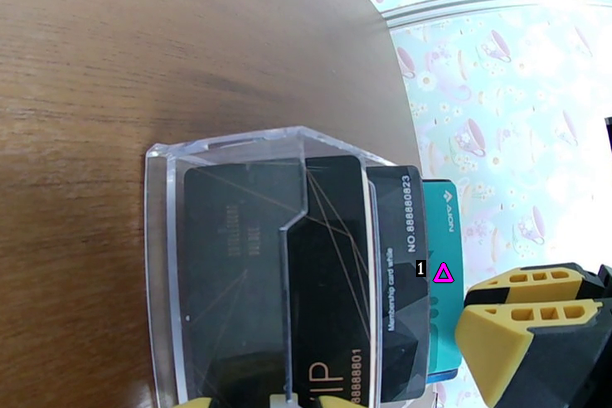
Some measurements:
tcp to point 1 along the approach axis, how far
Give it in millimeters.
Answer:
54
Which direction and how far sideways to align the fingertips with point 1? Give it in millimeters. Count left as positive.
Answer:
-72
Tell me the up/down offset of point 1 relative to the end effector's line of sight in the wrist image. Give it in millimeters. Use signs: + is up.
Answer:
+8
